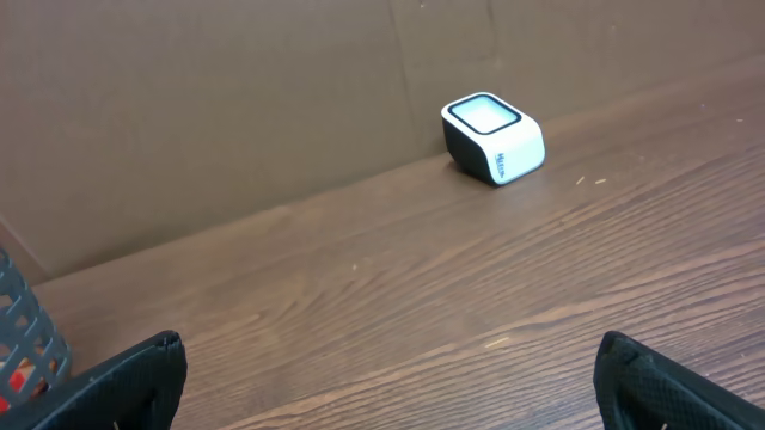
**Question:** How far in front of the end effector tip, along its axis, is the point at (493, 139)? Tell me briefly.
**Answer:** Approx. 40.8 cm.

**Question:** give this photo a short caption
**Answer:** small device on a wooden table

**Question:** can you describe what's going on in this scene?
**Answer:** a small white and black boxy device with a pale blue top sits on a brown wood-grain surface, near a plain brownish backdrop. part of a grey lattice basket with something red inside shows at the left edge. two dark gripper fingers poke in from the bottom corners.

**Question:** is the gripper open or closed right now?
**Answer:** it's open, with its two fingers spread wide apart.

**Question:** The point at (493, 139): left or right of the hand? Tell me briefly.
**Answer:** My answer: right.

